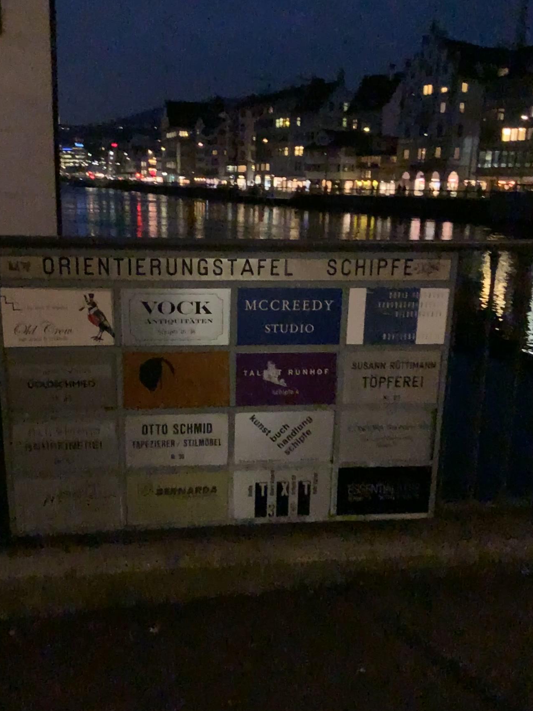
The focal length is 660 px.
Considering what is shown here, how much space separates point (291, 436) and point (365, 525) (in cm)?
44

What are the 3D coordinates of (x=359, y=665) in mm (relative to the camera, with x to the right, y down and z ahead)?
(260, 865, 1850)

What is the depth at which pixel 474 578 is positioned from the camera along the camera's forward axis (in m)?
2.23

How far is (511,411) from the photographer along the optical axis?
2.31 meters

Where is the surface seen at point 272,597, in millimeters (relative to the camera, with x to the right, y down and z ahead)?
(20, 781, 2135)

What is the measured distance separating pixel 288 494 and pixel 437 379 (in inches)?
24.8

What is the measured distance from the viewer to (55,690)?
1.77 meters

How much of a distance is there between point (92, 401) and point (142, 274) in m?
0.43

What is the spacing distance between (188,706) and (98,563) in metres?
0.57

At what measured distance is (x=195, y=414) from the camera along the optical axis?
2092mm

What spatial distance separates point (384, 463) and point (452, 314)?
548 millimetres

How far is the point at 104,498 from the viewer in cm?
212

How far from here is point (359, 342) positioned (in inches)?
82.8

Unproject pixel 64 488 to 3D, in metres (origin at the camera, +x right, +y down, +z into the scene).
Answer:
(-0.64, 0.42, 2.09)

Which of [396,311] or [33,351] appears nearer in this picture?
[33,351]

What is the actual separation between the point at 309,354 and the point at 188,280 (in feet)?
1.48

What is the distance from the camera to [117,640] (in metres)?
1.96

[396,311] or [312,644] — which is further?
[396,311]

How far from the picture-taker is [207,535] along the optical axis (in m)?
2.19

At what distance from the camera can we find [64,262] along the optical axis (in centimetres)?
194
